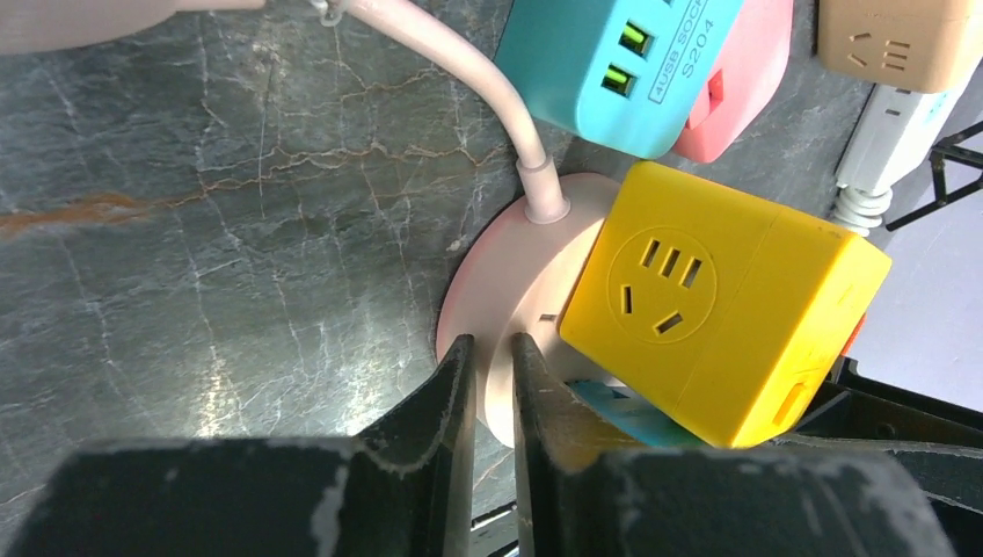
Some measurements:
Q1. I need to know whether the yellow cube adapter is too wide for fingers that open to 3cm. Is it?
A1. Yes.

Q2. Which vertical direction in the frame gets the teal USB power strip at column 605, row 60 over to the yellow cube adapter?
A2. down

